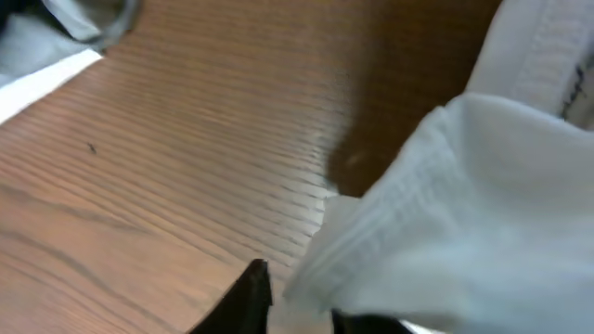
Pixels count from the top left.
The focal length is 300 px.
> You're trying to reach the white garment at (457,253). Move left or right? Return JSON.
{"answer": "right"}
